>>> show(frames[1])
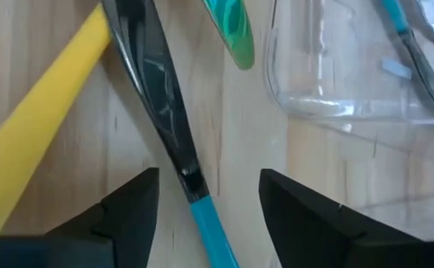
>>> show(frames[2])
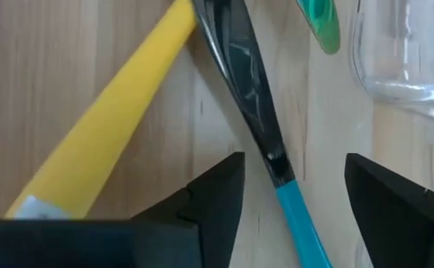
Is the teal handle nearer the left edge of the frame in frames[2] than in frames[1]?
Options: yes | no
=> no
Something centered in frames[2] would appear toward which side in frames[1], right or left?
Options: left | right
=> left
